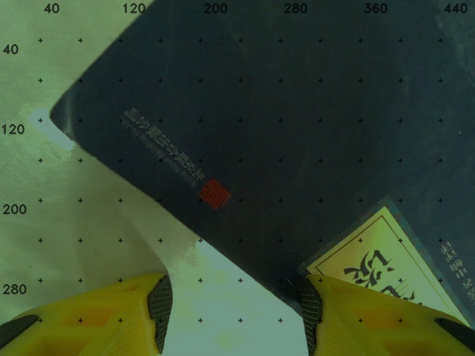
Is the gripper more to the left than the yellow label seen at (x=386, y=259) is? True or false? true
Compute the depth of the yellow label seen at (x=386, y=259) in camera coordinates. 0.106m
